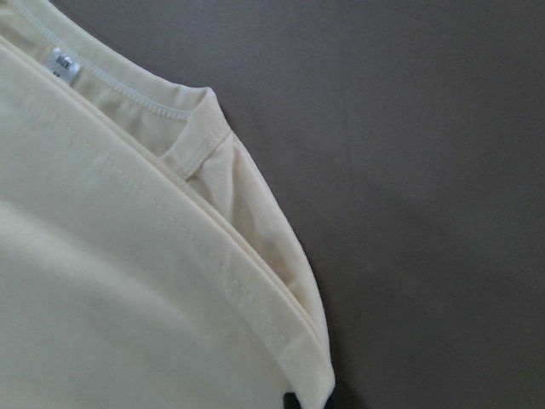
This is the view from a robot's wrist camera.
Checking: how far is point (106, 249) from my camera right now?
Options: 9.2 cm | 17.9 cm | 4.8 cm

17.9 cm

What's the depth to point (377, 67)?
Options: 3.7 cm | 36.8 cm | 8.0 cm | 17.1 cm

17.1 cm

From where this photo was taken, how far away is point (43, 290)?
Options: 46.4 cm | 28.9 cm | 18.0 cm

18.0 cm

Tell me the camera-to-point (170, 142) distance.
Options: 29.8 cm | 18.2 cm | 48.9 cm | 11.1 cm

18.2 cm

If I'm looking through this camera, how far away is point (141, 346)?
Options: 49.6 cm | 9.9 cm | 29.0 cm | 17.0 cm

17.0 cm

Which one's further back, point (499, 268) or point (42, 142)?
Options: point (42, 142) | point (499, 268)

point (42, 142)

